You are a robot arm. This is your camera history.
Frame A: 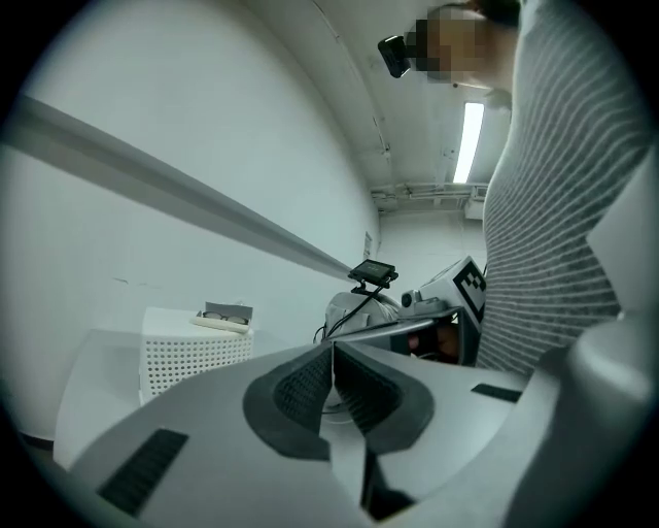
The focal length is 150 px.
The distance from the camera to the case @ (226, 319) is 39.1 centimetres.
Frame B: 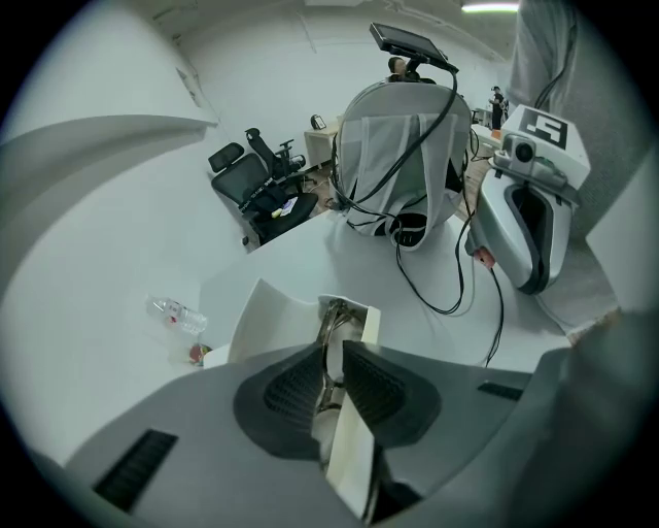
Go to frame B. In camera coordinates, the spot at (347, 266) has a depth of 44.6 centimetres.
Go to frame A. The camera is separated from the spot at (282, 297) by 120.9 centimetres.
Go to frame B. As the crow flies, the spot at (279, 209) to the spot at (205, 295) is 95.0 centimetres.
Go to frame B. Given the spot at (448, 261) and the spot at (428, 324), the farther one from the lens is the spot at (448, 261).
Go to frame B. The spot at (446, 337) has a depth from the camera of 27.7 centimetres.
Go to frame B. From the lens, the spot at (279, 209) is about 127.3 centimetres away.
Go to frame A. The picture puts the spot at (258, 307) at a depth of 100.5 centimetres.
